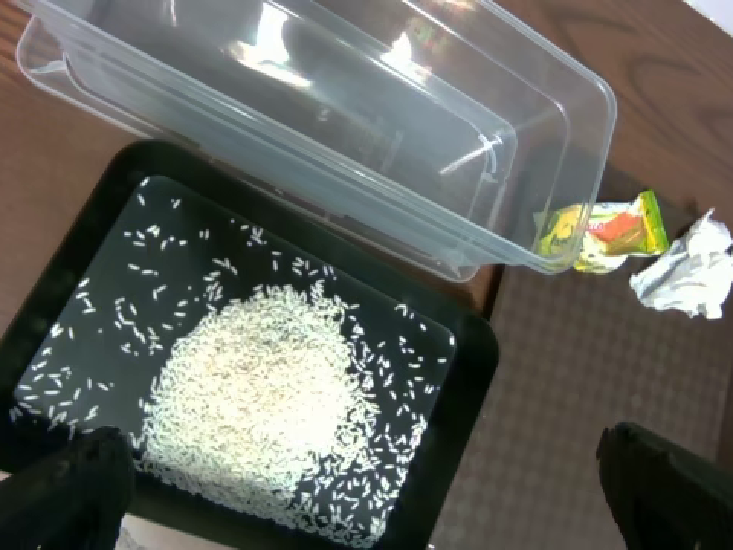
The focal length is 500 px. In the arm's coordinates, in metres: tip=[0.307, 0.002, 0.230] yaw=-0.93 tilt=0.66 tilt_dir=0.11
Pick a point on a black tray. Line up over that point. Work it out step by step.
Black tray: at (8, 443)
Where the gripper would land: (222, 361)
Offset right in the image ≈ -0.112 m
Offset up in the image ≈ -0.043 m
Image right, in the arm's axes = (cos(yaw), sin(yaw)) = (cos(-0.93), sin(-0.93)) = (0.598, -0.802)
Image up, in the arm's axes = (-sin(yaw), cos(yaw)) = (0.802, 0.598)
Move = offset right * image right + offset up * image up = -0.112 * (0.598, -0.802) + (-0.043) * (0.802, 0.598) = (-0.101, 0.064) m
Goal = tip + move = (0.307, 0.002) + (-0.101, 0.064) = (0.206, 0.066) m
Length of the move = sqrt((-0.101)^2 + 0.064^2) = 0.120 m
Lined up before moving (within 0.02 m)? 0.120 >= 0.02, so no
